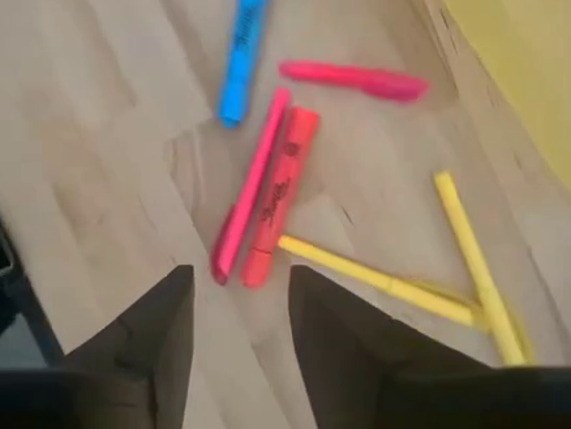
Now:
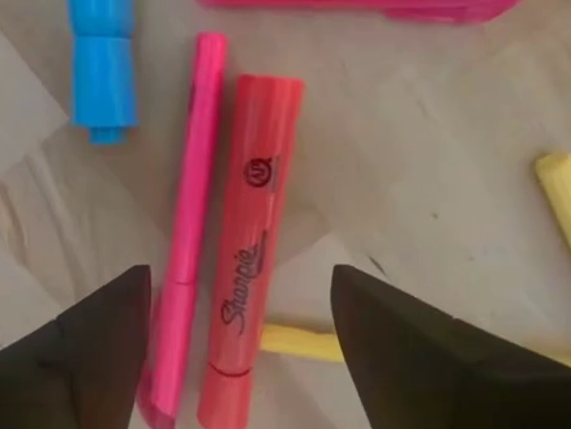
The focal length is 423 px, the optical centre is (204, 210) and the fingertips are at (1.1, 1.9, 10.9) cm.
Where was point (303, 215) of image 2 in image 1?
[313, 180]
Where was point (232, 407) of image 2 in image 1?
[259, 270]
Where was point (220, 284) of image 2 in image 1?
[264, 201]
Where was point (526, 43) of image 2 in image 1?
[430, 115]
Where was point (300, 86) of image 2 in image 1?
[318, 117]
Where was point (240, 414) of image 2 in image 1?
[263, 275]
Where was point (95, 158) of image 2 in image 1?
[220, 135]
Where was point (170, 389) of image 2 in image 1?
[229, 258]
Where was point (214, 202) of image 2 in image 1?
[271, 164]
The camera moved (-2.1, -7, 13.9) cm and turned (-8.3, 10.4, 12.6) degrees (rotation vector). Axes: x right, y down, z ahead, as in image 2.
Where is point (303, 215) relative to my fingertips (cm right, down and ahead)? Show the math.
Match in image 1: (313, 180)
Lens distortion: small
Corrected for the turn = (313, 180) rotated by (8.3, -10.4, -12.6) degrees = (220, 105)
Parallax in y = 105 − 215 = -110 px
Pixels from centre = 105 − 210 = -105 px
Depth = (focal length × move down − pixels from centre × move ahead) / parallax = (423 × (-7) − (-105) × 13.9) / (-110) = (-2961 − (-1459.5)) / (-110) = -1501.5 / (-110) = 13.7 cm
Right of the camera = (x − centre x) × depth / focal length = (303 − 204) × 13.7 / 423 = 3.2 cm
Down from the camera = (y − centre y) × depth / focal length = (215 − 210) × 13.7 / 423 = 0.2 cm
Offset = (right, down, depth) − fingertips = (3.2, 0.2, 13.7) − (1.1, 1.9, 10.9) = (2.1, -1.7, 2.8) cm
Would the fingertips close on that exact spot? no
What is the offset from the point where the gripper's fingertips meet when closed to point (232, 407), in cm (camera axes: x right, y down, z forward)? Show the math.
Match in image 1: (259, 270)
Lens distortion: small
Corrected for the turn = (259, 270) rotated by (8.3, -10.4, -12.6) degrees = (187, 204)
Parallax in y = 204 − 407 = -203 px
Pixels from centre = 204 − 210 = -6 px
Depth = (focal length × move down − pixels from centre × move ahead) / parallax = (423 × (-7) − (-6) × 13.9) / (-203) = (-2961 − (-83.4)) / (-203) = -2877.6 / (-203) = 14.2 cm
Right of the camera = (x − centre x) × depth / focal length = (232 − 204) × 14.2 / 423 = 0.9 cm
Down from the camera = (y − centre y) × depth / focal length = (407 − 210) × 14.2 / 423 = 6.6 cm
Offset = (right, down, depth) − fingertips = (0.9, 6.6, 14.2) − (1.1, 1.9, 10.9) = (-0.2, 4.7, 3.3) cm
Would the fingertips close on that exact spot? no
